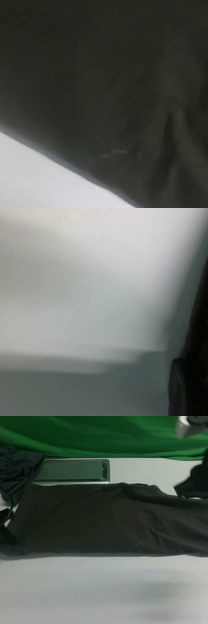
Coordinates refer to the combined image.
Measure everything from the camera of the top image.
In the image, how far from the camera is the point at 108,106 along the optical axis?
32.0cm

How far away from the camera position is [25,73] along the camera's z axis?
32.6cm

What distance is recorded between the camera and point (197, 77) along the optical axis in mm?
319

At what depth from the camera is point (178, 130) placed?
314 millimetres

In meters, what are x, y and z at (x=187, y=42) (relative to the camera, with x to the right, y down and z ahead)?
(0.063, -0.048, 0.320)

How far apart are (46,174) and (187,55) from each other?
14.2cm

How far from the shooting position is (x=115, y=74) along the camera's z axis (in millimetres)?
321

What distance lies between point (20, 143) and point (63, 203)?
5.8 cm

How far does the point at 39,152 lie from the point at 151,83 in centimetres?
10.3

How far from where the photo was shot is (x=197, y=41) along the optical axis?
0.319m

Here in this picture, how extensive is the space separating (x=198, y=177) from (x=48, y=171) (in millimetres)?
114

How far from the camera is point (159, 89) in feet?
1.045

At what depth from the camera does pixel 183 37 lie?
32.1 centimetres

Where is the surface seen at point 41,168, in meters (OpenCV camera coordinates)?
(-0.048, 0.050, 0.325)

